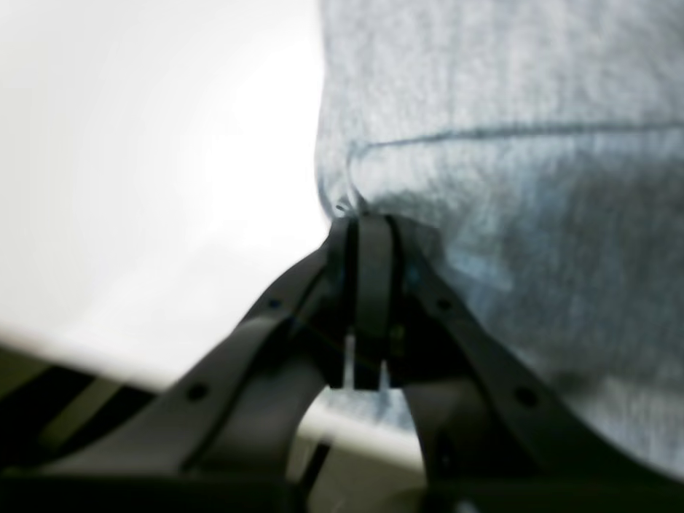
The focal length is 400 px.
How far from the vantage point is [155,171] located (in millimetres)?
165

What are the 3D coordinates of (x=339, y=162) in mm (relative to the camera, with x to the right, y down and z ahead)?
(0, -29, 123)

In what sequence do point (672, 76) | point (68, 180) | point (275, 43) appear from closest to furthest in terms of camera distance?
1. point (672, 76)
2. point (275, 43)
3. point (68, 180)

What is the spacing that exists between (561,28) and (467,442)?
0.328 ft

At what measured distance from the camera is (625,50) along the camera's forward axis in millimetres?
92

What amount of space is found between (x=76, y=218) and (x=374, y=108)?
0.510ft

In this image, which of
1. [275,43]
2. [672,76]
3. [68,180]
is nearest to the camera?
[672,76]

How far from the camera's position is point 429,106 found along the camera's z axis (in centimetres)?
10.7

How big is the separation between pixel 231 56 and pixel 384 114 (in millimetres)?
58

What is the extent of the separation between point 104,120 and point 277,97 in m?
0.080

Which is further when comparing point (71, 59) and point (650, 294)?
point (71, 59)

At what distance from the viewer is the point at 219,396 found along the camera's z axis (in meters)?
0.064

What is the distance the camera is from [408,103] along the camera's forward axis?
109 mm

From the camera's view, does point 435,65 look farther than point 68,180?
No

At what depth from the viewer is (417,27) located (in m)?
0.108

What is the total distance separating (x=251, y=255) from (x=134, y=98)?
7.2 cm

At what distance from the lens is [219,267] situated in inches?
6.76

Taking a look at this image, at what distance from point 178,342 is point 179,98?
113mm

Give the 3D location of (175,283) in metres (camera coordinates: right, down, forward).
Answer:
(-0.074, 0.012, 0.185)

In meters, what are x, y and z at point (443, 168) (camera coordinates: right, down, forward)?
(0.029, -0.025, 0.110)

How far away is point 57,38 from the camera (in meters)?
0.158

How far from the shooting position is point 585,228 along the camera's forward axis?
0.105 metres

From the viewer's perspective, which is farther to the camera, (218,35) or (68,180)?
(68,180)
